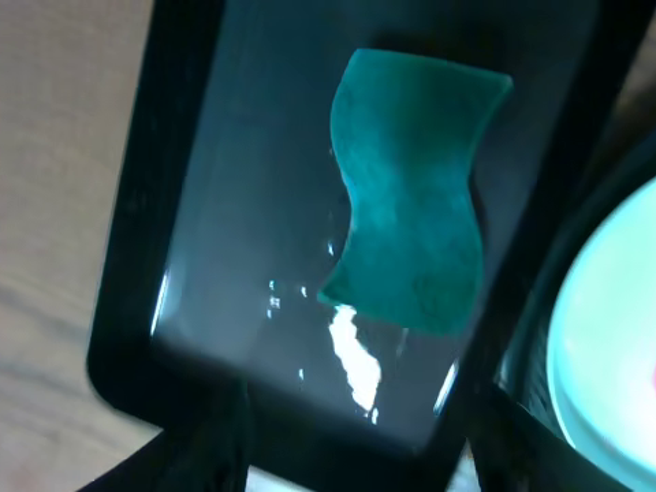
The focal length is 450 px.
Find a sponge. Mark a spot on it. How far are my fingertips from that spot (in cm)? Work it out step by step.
Where the fingertips would meet: at (355, 403), depth ~ 9.5 cm
Sponge: at (412, 192), depth ~ 18.9 cm
Forward = object depth - fingertip depth = 18.9 - 9.5 = 9.4 cm
Right of the fingertips ~ 2.3 cm
Down from the fingertips ~ -5.7 cm
Total distance = sqrt(forward**2 + right**2 + down**2) = sqrt(9.4**2 + 2.3**2 + (-5.7)**2) = 11.2 cm
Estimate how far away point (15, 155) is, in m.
0.251
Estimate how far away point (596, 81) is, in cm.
18.7
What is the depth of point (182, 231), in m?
0.241
